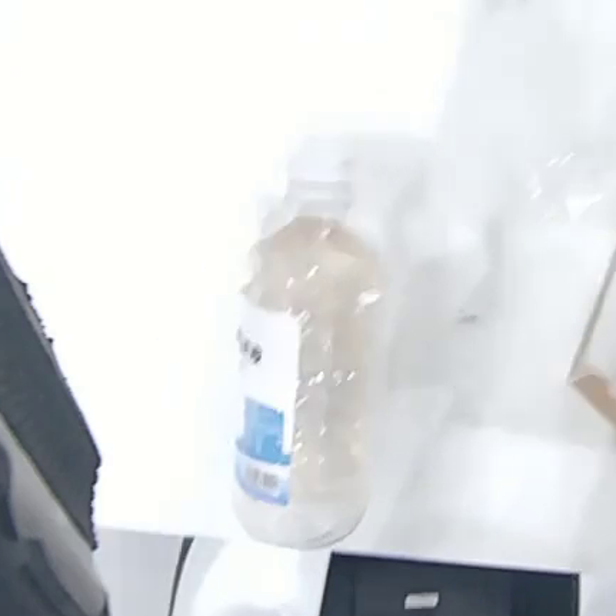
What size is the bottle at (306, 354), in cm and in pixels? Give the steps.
Actual size ≈ 19.0 cm
Edge pixels: (295, 546), (320, 142)
Size in the image = √((320 - 295)² + (546 - 142)²) = 405 px
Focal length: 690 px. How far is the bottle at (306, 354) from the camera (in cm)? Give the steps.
Distance = focal length · actual size / size in the image = 690 · 19.0 / 405 = 32.4 cm
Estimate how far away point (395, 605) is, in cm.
84.0
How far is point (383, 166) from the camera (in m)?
0.339
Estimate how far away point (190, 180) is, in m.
0.326
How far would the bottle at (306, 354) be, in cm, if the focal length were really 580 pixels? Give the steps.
Distance = focal length · actual size / size in the image = 580 · 19.0 / 405 = 27.2 cm
